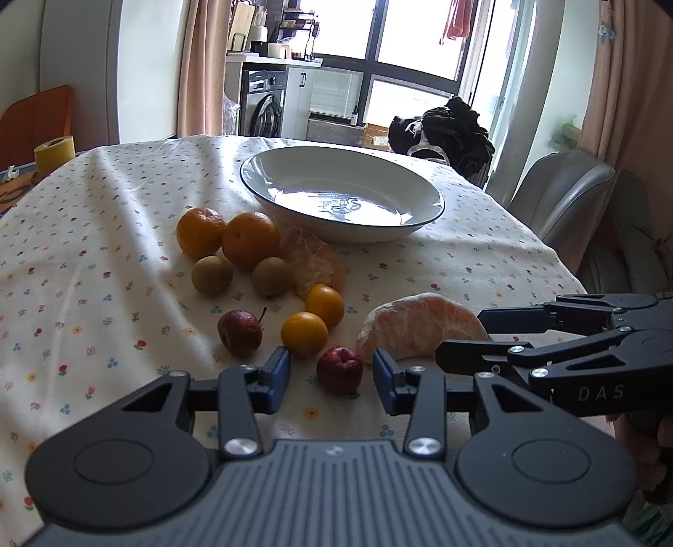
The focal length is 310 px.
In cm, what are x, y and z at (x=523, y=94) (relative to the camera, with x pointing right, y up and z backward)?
(79.4, 77.3, -95.4)

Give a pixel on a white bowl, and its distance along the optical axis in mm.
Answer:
[421, 189], 335 mm

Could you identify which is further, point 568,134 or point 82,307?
point 568,134

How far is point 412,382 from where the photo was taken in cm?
10.0

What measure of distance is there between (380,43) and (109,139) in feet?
7.975

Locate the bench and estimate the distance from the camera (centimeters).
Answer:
(104, 251), 21.4 centimeters

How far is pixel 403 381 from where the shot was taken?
4.03 inches

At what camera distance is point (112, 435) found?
5.3 centimetres

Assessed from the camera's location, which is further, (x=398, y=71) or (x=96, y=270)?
(x=398, y=71)

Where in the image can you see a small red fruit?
(340,368)

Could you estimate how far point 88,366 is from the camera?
136 millimetres

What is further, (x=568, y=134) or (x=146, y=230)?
(x=568, y=134)

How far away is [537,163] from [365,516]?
4.574ft

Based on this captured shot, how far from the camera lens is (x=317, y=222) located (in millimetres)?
230

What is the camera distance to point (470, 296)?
24.6 centimetres

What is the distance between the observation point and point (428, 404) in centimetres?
7.6

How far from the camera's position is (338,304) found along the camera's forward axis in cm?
19.1

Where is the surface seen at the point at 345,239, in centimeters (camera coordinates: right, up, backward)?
(1.0, 3.3, -25.4)

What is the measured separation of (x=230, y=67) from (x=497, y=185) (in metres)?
1.437

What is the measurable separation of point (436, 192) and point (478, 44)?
2.335 meters
